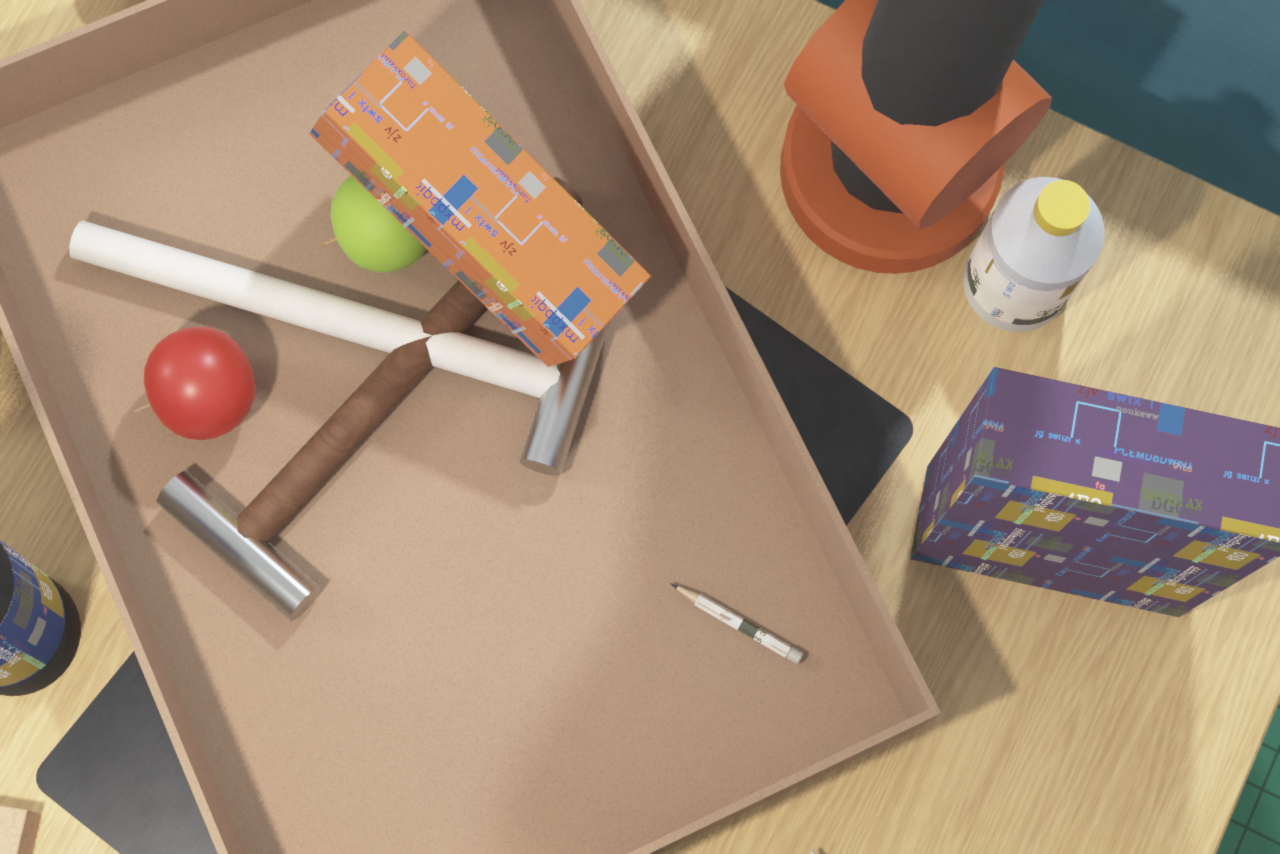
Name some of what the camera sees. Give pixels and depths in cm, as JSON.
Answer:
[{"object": "bottle", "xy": [1033, 254], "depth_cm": 119.8}]

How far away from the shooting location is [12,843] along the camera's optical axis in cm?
116.8

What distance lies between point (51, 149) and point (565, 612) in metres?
0.448

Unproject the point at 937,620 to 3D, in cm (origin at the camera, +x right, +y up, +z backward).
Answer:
(18.2, -11.9, -124.9)

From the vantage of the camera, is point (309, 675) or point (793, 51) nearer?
point (309, 675)

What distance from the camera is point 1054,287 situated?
1215 mm

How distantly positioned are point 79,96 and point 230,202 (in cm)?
12.4

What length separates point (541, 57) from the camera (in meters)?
1.337

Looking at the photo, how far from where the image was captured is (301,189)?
1.308 meters

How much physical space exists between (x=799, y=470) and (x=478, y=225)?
240 millimetres

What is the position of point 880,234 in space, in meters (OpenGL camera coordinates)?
(0.151, 0.121, -1.277)

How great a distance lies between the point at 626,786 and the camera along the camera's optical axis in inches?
47.85

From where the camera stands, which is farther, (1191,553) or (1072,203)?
(1072,203)

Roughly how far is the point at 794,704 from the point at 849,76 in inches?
14.75

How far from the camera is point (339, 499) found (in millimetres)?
1256

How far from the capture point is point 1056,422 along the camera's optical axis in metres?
1.058

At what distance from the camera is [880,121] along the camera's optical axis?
3.831 feet
